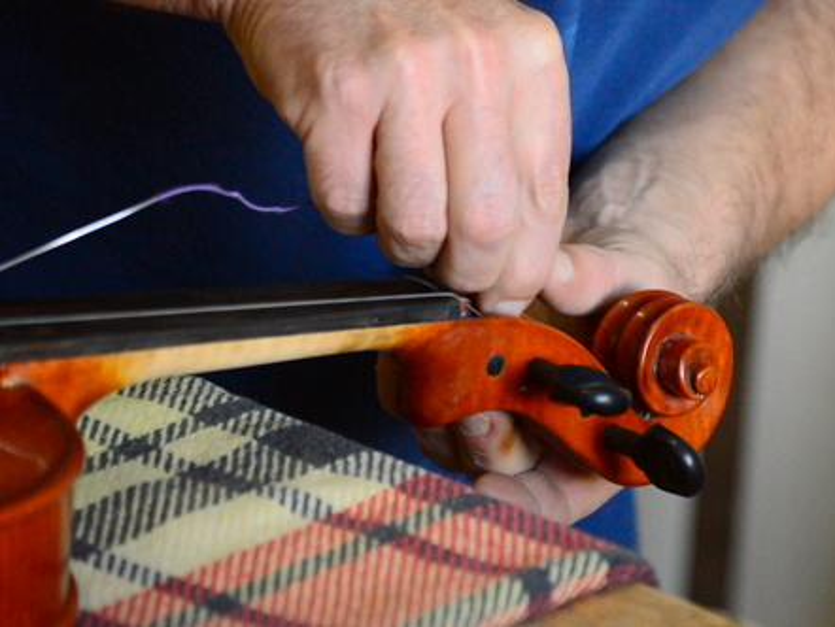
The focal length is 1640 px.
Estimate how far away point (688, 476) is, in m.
0.498
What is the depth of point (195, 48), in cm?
66.6
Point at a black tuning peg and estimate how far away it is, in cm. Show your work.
Position in the image: (580, 388)
Opposite edges: (528, 369), (630, 405)
Span in pixels = sqrt((630 - 528)**2 + (405 - 369)**2) = 108 px
Real span ~ 3.3 cm
Distance = focal length * real span / span in pixels = 1640 * 3.3 / 108 = 50.1 cm
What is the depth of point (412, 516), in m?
0.427
